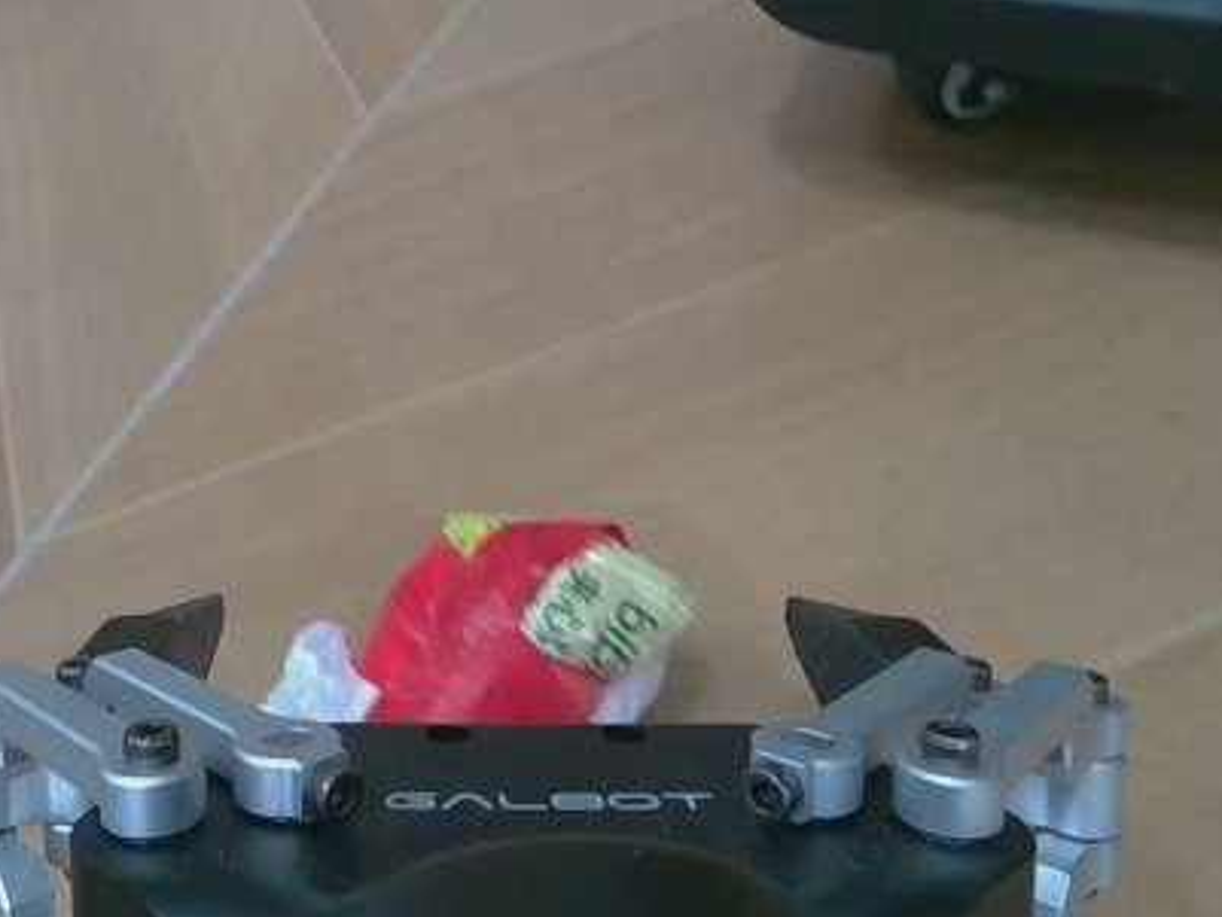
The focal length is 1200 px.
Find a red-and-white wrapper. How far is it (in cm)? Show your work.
Location: (495, 626)
Edges: (376, 618), (693, 618)
Apparent size = 693 - 376 = 317 px
True size ≈ 6.0 cm
Distance = focal length · true size / apparent size = 1200 · 6.0 / 317 = 22.7 cm
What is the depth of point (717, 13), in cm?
44.3
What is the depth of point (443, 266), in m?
0.37
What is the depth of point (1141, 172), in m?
0.35
